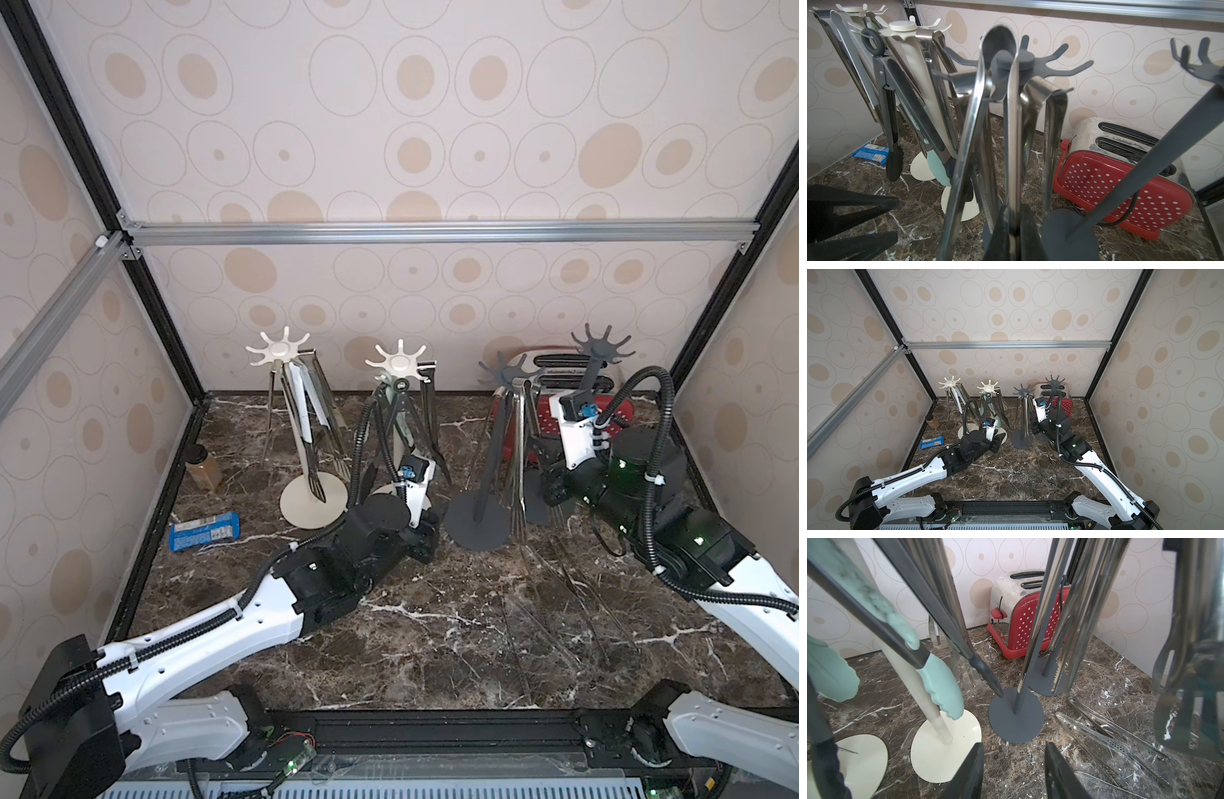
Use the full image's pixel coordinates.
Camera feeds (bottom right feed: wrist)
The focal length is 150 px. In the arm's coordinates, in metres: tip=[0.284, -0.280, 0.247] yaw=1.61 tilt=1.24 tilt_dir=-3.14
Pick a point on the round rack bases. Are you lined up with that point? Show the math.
Round rack bases: pixel (1017, 718)
Going straight down, the gripper lands at: (999, 793)
Error right in the image ≈ 0.033 m
Error up in the image ≈ 0.135 m
Image right, in the arm's axes = (cos(yaw), sin(yaw)) = (cos(1.61), sin(1.61)) = (-0.039, 0.999)
Image up, in the arm's axes = (-sin(yaw), cos(yaw)) = (-0.999, -0.039)
Move = error right × image right + error up × image up = 0.033 × (-0.039, 0.999) + 0.135 × (-0.999, -0.039) = (-0.136, 0.028) m
New position = tip + move = (0.284, -0.280) + (-0.136, 0.028) = (0.148, -0.252) m
Distance to move = √((-0.136)² + 0.028²) = 0.139 m
Lined up (within 0.02 m)? 0.139 ≥ 0.02, so no
